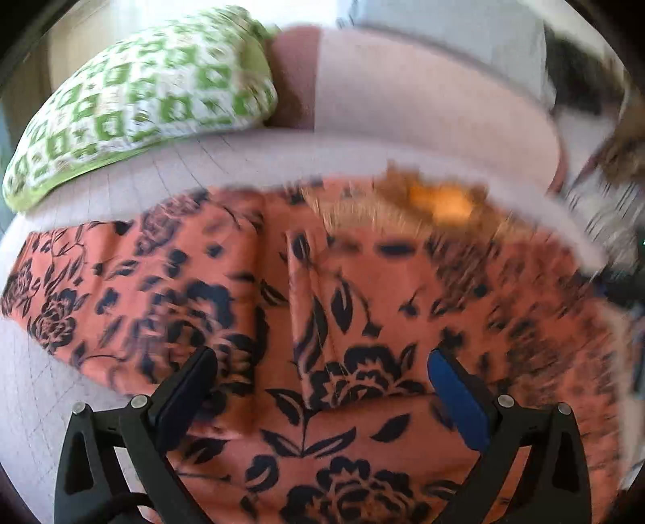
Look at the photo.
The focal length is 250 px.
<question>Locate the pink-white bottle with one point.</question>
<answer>Not in this picture</answer>
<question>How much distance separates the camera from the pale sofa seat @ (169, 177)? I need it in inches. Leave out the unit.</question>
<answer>7.9</answer>
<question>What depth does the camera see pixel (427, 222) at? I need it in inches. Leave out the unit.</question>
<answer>8.0</answer>
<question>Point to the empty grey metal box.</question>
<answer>Not in view</answer>
